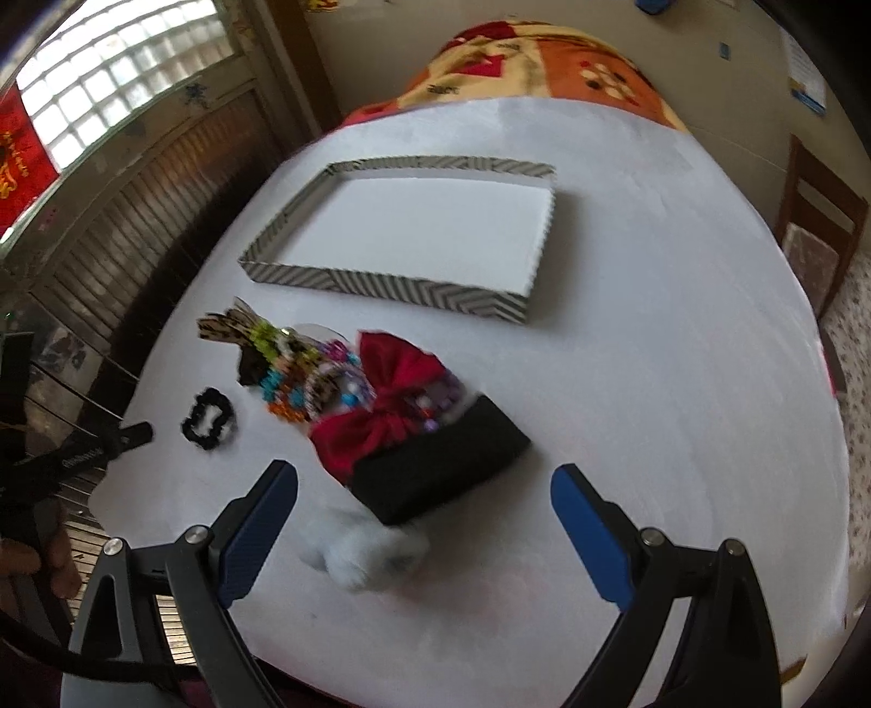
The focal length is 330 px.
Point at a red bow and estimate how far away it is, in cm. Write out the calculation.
Pixel: (397, 370)
Edges: (339, 481), (410, 343)
Apparent size = sqrt((410 - 339)**2 + (481 - 343)**2) = 155 px
Real size ~ 10.7 cm
Distance from the camera = focal length * real size / apparent size = 330 * 10.7 / 155 = 22.8 cm
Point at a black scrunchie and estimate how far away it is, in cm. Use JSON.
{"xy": [210, 396], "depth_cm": 28.6}
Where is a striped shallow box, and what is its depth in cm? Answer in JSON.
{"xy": [446, 295], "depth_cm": 26.6}
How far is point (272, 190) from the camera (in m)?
0.492
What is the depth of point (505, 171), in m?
0.353
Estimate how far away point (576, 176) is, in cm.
35.3
